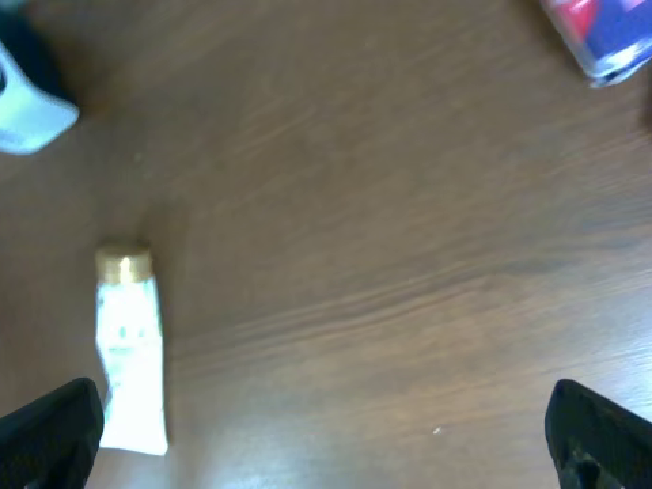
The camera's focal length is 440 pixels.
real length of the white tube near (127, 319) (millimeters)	210
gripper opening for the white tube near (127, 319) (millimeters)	59
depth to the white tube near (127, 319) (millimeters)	413
